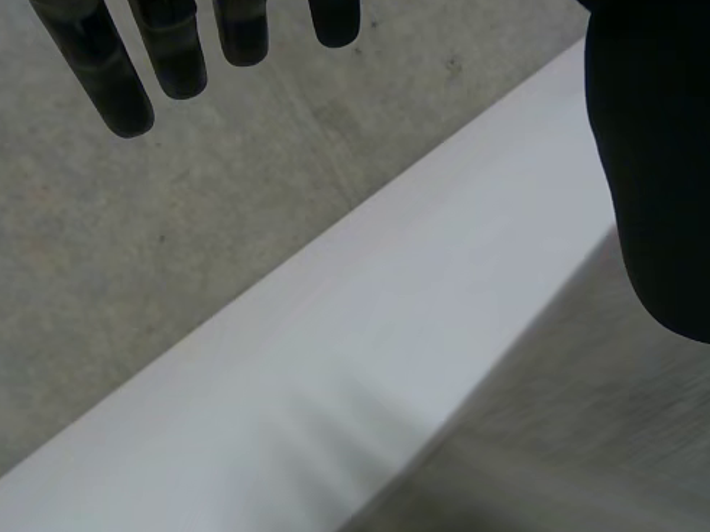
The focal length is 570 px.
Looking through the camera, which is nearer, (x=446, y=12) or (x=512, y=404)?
(x=512, y=404)

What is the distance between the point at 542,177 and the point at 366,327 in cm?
19.2

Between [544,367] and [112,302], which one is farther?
[112,302]

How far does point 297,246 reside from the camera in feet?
2.171

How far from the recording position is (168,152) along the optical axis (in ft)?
1.927

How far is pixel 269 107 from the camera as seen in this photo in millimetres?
629

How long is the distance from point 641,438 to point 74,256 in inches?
20.64

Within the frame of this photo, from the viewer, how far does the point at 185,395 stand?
0.475 meters

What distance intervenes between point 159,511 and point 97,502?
0.272 feet

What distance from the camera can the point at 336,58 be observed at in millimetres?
656

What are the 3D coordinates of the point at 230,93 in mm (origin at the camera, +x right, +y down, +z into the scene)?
(-134, -186, 608)

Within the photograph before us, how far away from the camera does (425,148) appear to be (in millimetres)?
722

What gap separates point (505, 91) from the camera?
76.9cm

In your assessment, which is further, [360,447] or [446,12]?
[446,12]

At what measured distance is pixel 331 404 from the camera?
0.341 metres

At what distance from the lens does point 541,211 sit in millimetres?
406

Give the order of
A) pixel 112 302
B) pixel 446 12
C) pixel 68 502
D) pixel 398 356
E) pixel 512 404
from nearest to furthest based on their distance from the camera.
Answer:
pixel 512 404, pixel 398 356, pixel 68 502, pixel 112 302, pixel 446 12

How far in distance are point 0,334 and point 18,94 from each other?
22.8 cm

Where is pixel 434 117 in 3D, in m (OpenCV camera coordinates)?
(0.101, -0.189, 0.724)

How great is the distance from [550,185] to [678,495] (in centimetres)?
28.6

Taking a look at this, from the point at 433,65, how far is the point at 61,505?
24.11 inches

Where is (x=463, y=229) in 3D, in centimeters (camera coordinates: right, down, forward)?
(8.6, -3.0, 45.3)

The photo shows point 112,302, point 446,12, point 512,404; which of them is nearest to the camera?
point 512,404
